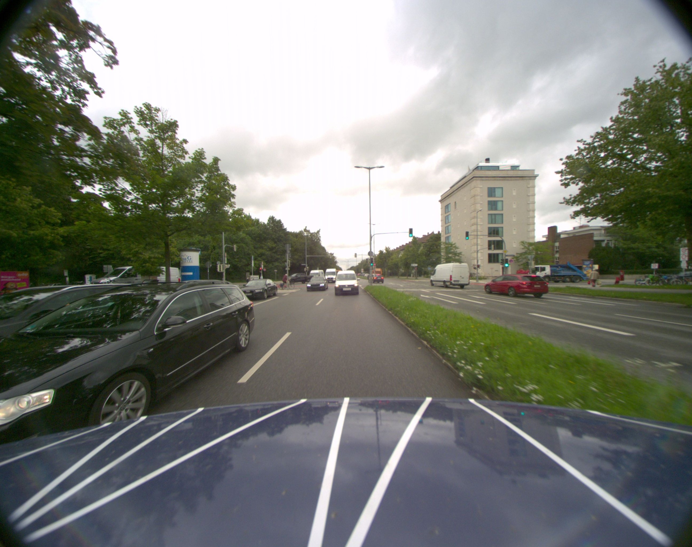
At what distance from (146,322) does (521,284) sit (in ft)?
57.2

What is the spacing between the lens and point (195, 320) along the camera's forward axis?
3780mm

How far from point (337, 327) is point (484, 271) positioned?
175ft

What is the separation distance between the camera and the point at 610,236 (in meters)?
52.7

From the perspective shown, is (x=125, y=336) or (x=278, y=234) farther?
(x=278, y=234)

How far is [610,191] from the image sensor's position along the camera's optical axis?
1327 centimetres

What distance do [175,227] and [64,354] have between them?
1021 cm

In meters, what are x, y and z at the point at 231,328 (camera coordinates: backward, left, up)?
(-4.55, 2.17, -0.97)

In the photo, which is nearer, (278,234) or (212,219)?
(212,219)

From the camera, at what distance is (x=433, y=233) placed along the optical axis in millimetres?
79539

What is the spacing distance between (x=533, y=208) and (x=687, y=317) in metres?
53.4

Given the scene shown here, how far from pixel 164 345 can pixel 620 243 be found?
79484 millimetres

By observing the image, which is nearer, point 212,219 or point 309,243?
point 212,219

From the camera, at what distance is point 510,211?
51.8 m

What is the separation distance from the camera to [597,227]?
5484 cm

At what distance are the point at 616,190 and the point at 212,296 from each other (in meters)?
21.7

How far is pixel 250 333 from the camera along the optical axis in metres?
5.55

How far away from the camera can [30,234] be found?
35.5ft

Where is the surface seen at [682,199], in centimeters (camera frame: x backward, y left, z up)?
(-1094, -1508, 346)

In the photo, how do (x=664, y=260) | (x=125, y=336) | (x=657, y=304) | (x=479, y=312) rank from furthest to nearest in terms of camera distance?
(x=664, y=260)
(x=657, y=304)
(x=479, y=312)
(x=125, y=336)

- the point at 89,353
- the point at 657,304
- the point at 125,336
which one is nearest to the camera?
the point at 89,353

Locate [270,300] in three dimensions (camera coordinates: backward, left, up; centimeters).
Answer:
(-1708, 537, -167)

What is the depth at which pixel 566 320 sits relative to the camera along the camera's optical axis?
815 cm
